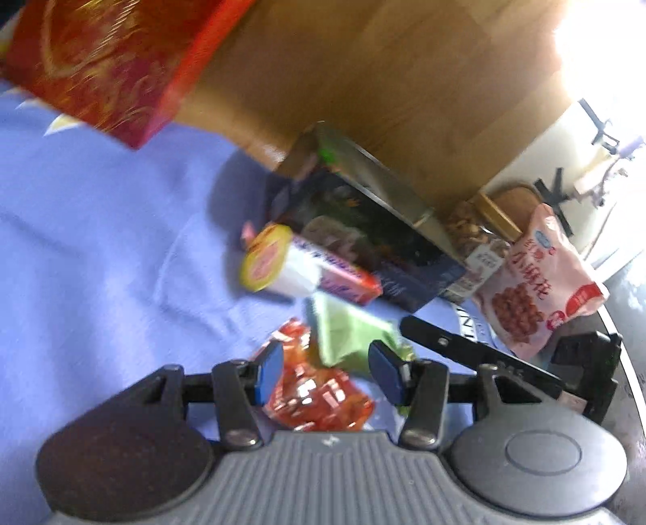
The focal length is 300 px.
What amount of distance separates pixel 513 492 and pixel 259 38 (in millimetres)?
371

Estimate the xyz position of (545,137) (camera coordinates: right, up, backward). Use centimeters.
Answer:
(33.8, 21.9, -34.4)

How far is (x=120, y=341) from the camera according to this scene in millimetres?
116

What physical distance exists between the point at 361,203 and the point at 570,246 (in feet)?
1.46

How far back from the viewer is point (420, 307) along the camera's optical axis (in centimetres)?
33.1

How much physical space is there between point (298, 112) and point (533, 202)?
405 mm

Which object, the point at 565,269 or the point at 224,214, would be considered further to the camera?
the point at 565,269

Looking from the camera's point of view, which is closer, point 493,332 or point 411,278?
point 411,278

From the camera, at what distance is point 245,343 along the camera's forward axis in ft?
0.55

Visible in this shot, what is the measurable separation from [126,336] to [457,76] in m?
0.40

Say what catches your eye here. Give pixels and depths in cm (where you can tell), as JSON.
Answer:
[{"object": "pink snack bag", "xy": [540, 282], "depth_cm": 42.3}, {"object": "pink wafer bar", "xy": [342, 270], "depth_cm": 24.6}, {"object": "orange snack packet", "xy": [319, 397], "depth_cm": 16.8}, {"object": "blue cloth", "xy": [101, 241], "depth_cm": 13.4}, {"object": "green packet", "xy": [346, 333]}, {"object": "yellow lid", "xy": [268, 258], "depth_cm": 18.7}]

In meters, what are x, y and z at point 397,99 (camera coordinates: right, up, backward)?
(0.081, 0.213, -0.307)

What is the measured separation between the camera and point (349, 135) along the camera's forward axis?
1.130 feet

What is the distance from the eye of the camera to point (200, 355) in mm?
144

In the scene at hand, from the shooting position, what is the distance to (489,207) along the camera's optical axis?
364 millimetres

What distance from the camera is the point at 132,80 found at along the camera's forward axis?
151 mm

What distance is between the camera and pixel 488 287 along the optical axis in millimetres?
491

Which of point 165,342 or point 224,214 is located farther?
point 224,214
